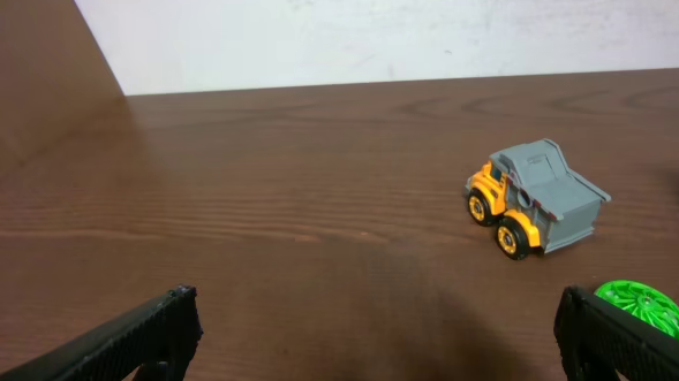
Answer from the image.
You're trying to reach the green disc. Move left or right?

right

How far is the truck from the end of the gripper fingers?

8.2 inches

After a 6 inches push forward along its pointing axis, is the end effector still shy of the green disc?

no

